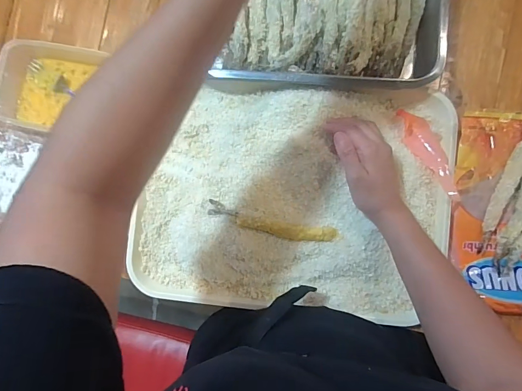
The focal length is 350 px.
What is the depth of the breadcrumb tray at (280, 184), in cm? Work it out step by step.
Edges: (135, 205), (450, 205)
True size ≈ 41.5 cm
Size in pixels = 450 - 135 = 315 px
Depth = focal length · true size / size in pixels = 350 · 41.5 / 315 = 46.1 cm
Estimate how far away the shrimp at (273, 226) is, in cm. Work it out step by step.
Edges: (207, 210), (334, 239)
True size ≈ 16.9 cm
Size in pixels = √((334 - 207)² + (239 - 210)²) = 130 px
Depth = focal length · true size / size in pixels = 350 · 16.9 / 130 = 45.5 cm
